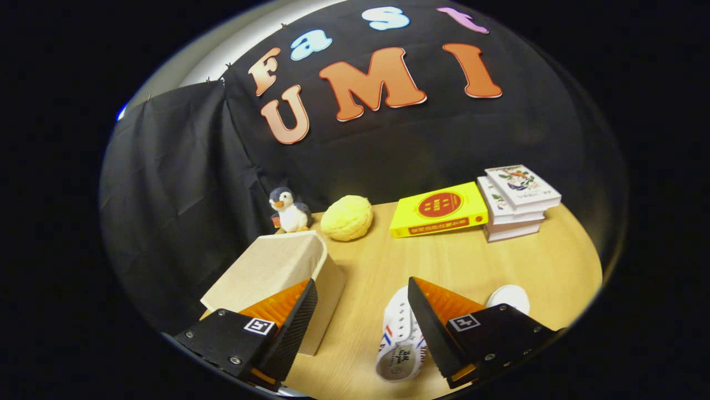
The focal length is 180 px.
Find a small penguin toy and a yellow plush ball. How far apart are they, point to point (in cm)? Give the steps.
Small penguin toy: pixel (294, 213), depth ≈ 66.8 cm
Yellow plush ball: pixel (346, 220), depth ≈ 51.4 cm
Offset across the image ≈ 21.5 cm
Depth offset = 66.8 - 51.4 = 15.4 cm
Total distance = √(offset across the image² + depth offset²) = √(21.5² + 15.4²) = 26.4 cm
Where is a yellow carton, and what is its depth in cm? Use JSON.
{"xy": [450, 209], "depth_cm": 43.5}
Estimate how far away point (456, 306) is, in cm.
8.7
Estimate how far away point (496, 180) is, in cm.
42.5
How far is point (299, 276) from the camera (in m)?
0.255
